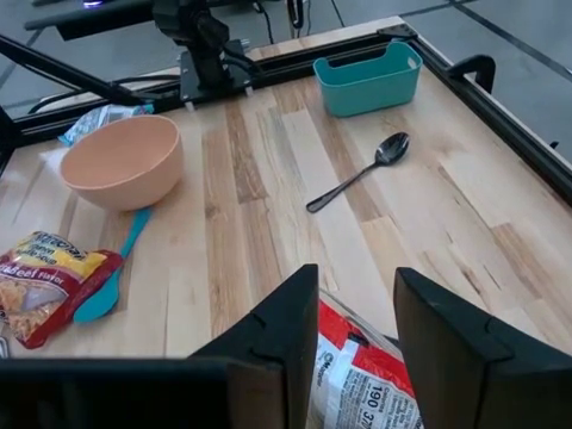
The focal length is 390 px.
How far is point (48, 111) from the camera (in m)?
0.70
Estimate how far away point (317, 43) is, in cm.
79.6
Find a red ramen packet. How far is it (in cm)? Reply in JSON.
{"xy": [31, 287], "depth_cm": 37.7}
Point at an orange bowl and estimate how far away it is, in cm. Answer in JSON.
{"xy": [122, 167], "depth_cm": 54.0}
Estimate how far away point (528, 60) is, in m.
2.34
